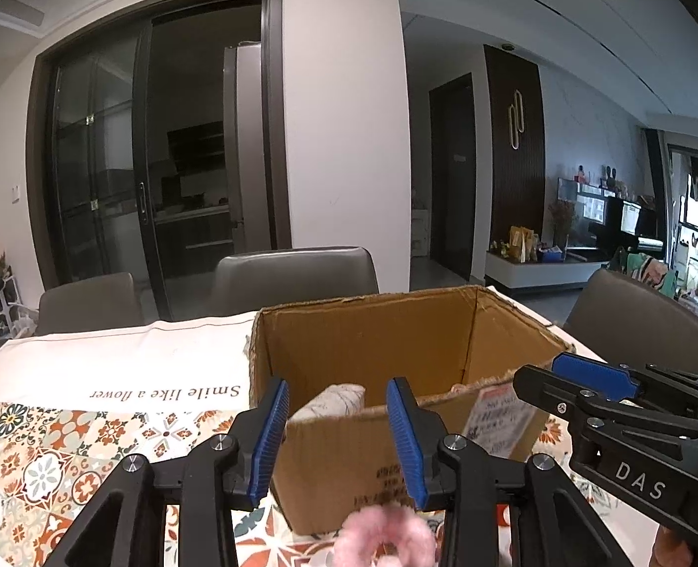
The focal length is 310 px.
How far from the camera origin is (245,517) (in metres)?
0.200

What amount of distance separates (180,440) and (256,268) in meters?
0.423

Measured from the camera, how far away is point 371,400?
320 mm

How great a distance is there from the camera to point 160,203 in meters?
2.645

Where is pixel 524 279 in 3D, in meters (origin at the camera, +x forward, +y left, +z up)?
(2.144, -1.398, 0.057)

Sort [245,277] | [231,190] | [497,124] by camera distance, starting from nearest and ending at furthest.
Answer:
[245,277] → [231,190] → [497,124]

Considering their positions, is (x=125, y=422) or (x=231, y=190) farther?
(x=231, y=190)

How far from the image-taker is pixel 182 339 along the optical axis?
1.667 feet

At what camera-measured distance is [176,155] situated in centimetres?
249.7

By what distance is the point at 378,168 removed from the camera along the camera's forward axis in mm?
1350

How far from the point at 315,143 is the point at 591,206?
3.025 m

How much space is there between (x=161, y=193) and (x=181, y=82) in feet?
3.860

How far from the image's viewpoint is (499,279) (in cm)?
229.9

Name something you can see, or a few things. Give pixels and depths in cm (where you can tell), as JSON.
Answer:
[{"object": "pink fluffy ring", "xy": [383, 556]}, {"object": "cardboard box", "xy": [321, 472], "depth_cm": 15.2}, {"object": "patterned cloth", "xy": [29, 472]}]

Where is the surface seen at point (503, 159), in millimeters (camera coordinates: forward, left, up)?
(2203, -1302, 1068)

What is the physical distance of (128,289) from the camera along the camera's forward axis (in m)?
0.585

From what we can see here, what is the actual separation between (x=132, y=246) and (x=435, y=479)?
173.4 centimetres

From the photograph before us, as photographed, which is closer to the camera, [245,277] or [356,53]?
[245,277]
